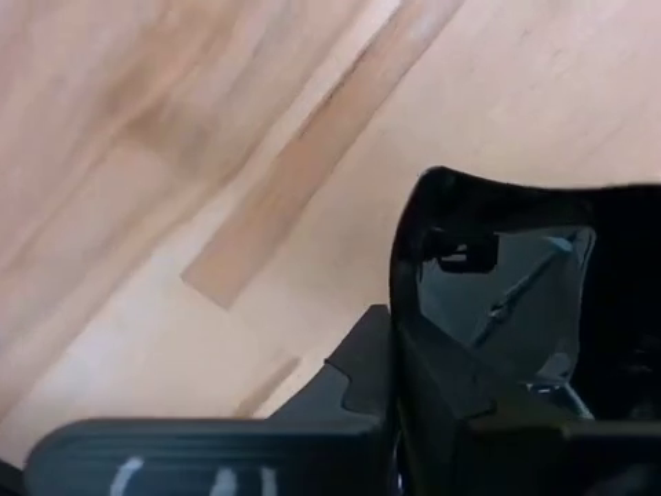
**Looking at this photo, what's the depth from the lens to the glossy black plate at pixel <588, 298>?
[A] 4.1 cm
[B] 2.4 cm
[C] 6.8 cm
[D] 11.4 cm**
D

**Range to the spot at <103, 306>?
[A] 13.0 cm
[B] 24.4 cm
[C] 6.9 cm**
A

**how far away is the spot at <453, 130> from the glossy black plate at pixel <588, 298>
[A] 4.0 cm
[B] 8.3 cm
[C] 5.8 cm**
C

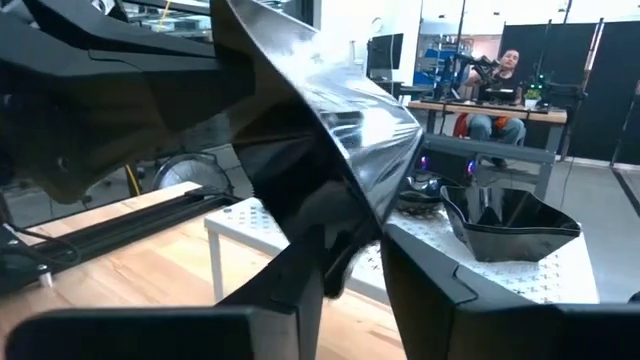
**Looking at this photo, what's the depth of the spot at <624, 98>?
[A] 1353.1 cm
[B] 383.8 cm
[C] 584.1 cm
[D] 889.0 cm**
B

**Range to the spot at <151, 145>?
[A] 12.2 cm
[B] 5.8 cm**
A

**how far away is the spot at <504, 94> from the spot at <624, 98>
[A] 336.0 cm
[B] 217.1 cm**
B

